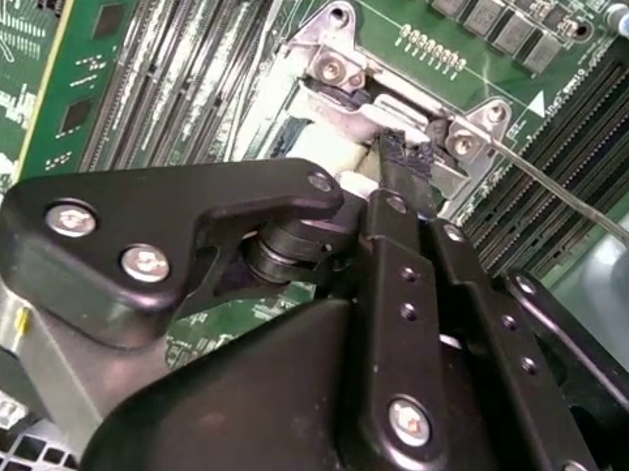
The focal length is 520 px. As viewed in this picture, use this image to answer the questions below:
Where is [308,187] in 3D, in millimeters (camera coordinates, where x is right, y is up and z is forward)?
(-1, 10, 109)

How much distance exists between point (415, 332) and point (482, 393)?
0.016 m

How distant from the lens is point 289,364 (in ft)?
0.238

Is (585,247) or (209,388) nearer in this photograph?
(209,388)

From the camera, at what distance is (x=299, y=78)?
0.491 ft

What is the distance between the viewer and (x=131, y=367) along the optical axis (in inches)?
2.79

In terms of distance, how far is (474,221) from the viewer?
0.572 ft

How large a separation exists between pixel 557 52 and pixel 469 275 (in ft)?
0.263

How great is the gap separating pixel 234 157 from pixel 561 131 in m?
0.102

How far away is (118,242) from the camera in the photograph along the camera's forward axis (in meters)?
0.073

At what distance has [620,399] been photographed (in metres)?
0.092

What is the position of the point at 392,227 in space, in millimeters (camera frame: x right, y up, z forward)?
(16, 2, 108)

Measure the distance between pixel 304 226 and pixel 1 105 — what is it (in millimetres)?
116

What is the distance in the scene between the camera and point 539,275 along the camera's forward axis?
186 mm

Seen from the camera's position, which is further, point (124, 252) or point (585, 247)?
point (585, 247)

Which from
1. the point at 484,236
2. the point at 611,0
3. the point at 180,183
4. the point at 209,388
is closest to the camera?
the point at 209,388

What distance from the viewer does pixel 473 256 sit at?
0.117 meters

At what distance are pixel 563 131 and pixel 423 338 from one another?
10.5cm

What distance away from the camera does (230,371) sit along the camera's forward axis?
0.067 metres

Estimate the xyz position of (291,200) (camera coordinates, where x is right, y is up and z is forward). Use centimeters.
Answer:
(-0.4, 0.7, 10.3)

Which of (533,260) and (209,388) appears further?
(533,260)

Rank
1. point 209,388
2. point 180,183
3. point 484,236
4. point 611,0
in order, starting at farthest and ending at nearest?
point 484,236 → point 611,0 → point 180,183 → point 209,388

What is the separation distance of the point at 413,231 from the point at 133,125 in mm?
96
